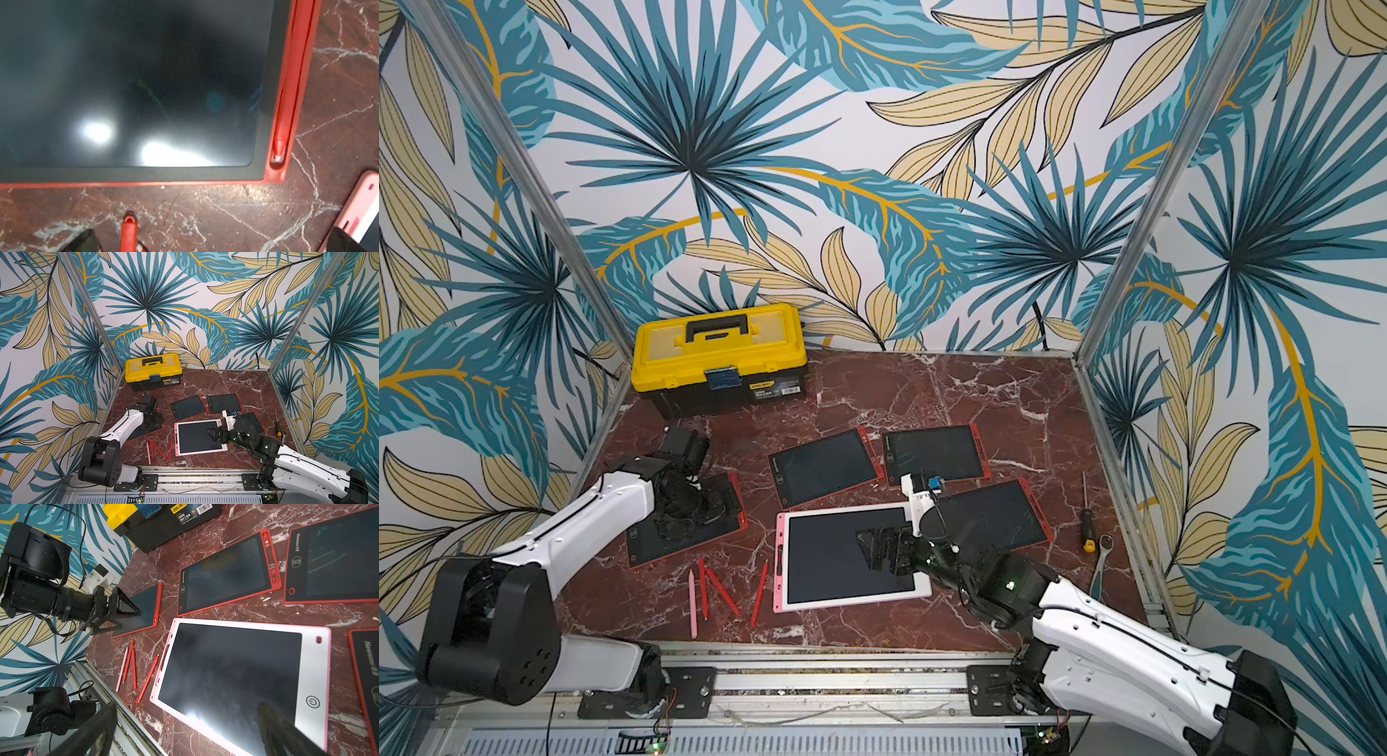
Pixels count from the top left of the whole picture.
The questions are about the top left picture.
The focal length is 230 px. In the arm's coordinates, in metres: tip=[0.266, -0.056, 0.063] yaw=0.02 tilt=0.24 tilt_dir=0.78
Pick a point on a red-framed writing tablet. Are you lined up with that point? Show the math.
Red-framed writing tablet: at (82, 36)
Going straight down, the gripper lands at: (198, 172)
Offset right in the picture ≈ -0.054 m
Offset up in the picture ≈ 0.074 m
Picture right, in the arm's axes = (cos(yaw), sin(yaw)) = (cos(0.02), sin(0.02)) = (1.000, 0.020)
Picture up, in the arm's axes = (-sin(yaw), cos(yaw)) = (-0.020, 1.000)
Move = offset right × picture right + offset up × picture up = -0.054 × (1.000, 0.020) + 0.074 × (-0.020, 1.000) = (-0.055, 0.073) m
Target = tip + move = (0.266, -0.056) + (-0.055, 0.073) = (0.211, 0.017) m
Length of the move = √((-0.055)² + 0.073²) = 0.091 m
Lined up (within 0.02 m)? 0.091 ≥ 0.02, so no
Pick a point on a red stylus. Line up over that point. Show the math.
Red stylus: at (297, 44)
Going straight down, the gripper lands at: (198, 172)
Offset right in the picture ≈ 0.054 m
Offset up in the picture ≈ 0.069 m
Picture right, in the arm's axes = (cos(yaw), sin(yaw)) = (cos(0.02), sin(0.02)) = (1.000, 0.020)
Picture up, in the arm's axes = (-sin(yaw), cos(yaw)) = (-0.020, 1.000)
Move = offset right × picture right + offset up × picture up = 0.054 × (1.000, 0.020) + 0.069 × (-0.020, 1.000) = (0.053, 0.070) m
Target = tip + move = (0.266, -0.056) + (0.053, 0.070) = (0.319, 0.014) m
Length of the move = √(0.053² + 0.070²) = 0.088 m
Lined up before the move (within 0.02 m)? 0.088 ≥ 0.02, so no
